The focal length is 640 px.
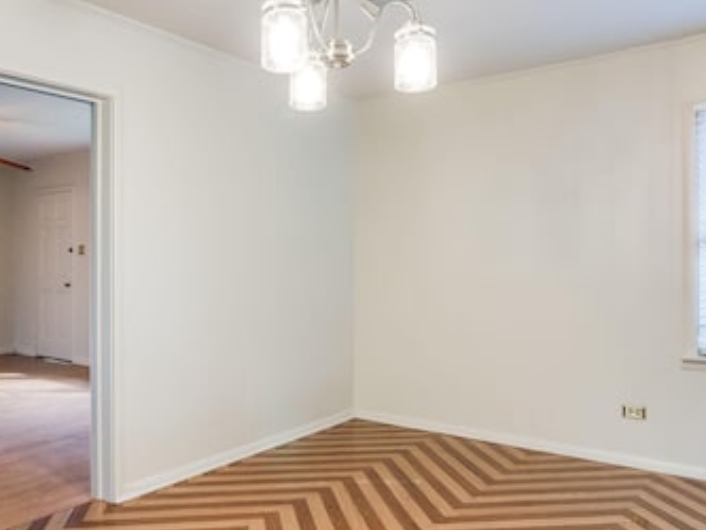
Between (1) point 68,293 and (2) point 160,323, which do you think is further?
(1) point 68,293

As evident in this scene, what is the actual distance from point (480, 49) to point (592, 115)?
840 mm

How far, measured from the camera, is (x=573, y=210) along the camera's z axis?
4207mm

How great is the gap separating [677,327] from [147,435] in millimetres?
3088

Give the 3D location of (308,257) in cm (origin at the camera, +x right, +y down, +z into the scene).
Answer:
(-34, -5, 457)

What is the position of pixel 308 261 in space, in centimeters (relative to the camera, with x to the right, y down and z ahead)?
(-34, -2, 457)

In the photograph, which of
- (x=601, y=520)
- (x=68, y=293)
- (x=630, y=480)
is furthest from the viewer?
(x=68, y=293)

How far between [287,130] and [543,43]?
168cm

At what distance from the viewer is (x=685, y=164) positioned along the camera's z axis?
3.86 meters

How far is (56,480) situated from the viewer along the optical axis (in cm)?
344

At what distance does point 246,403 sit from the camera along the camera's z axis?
401 cm

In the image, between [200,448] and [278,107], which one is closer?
[200,448]

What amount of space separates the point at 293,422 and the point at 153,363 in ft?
4.47

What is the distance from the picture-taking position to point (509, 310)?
4.42 meters

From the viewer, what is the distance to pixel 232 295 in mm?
3906

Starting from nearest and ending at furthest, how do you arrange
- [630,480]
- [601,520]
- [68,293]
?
[601,520] → [630,480] → [68,293]

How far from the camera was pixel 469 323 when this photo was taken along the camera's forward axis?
4579 mm

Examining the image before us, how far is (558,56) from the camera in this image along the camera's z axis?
13.4 feet

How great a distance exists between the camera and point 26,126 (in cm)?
605

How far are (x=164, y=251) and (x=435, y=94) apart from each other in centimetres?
235

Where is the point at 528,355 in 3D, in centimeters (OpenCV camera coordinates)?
(115, 61, 436)

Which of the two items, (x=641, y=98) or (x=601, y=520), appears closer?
(x=601, y=520)

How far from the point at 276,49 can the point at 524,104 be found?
9.57ft
